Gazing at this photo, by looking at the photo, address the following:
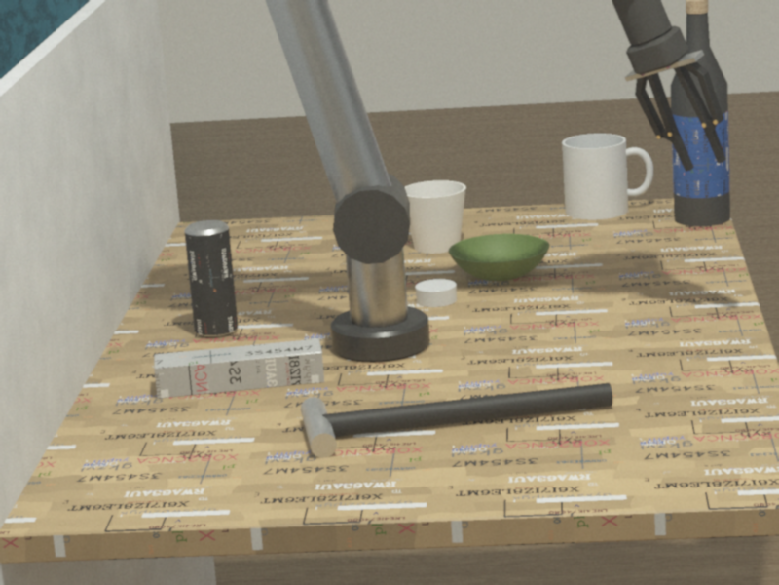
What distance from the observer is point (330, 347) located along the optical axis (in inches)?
98.86

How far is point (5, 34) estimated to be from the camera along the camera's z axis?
6780 mm

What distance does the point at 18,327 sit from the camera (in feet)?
7.091

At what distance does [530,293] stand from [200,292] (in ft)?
1.350

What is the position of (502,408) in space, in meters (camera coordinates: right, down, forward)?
(0.118, 0.120, 2.237)

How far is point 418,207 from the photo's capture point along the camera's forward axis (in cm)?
283.0

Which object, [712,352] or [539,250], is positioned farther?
[539,250]

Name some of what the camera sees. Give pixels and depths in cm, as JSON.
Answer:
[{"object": "cylinder", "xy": [435, 292], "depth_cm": 262.4}, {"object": "mug", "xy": [599, 175], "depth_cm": 293.7}]

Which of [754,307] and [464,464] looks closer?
[464,464]

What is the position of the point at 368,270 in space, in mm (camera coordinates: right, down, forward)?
(-24, -25, 2438)

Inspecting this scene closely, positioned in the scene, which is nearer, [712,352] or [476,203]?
[712,352]

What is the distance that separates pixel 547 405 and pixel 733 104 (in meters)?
4.845

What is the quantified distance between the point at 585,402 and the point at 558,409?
0.030 m

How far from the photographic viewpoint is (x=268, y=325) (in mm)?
2608

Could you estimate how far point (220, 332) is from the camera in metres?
2.568

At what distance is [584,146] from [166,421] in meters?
0.932

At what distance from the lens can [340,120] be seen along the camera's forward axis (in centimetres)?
238.6

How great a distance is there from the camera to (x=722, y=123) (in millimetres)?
2855
